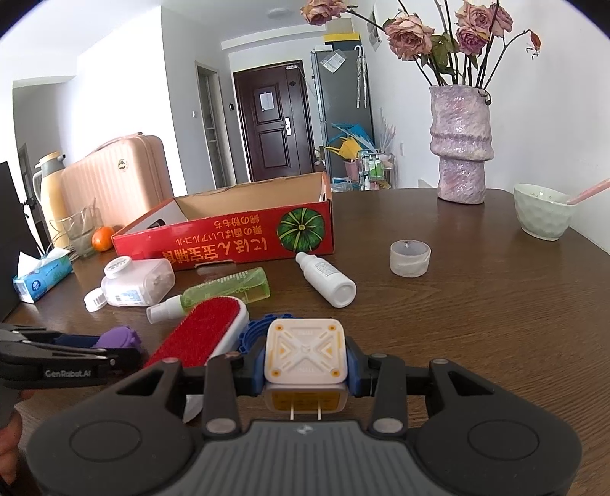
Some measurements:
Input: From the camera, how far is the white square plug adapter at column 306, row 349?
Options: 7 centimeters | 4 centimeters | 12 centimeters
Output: 12 centimeters
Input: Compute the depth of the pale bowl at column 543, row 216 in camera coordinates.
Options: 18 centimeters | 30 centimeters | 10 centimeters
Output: 30 centimeters
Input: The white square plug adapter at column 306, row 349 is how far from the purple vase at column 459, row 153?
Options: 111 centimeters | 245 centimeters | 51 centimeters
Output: 51 centimeters
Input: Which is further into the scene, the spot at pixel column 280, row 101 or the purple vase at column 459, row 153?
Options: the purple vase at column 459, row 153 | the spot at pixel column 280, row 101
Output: the spot at pixel column 280, row 101
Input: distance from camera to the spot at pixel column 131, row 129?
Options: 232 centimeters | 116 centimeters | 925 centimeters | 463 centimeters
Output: 232 centimeters
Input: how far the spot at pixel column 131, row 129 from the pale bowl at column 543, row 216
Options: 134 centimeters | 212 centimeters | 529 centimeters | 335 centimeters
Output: 335 centimeters
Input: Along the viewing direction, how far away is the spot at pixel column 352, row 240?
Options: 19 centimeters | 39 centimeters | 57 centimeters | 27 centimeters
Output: 39 centimeters
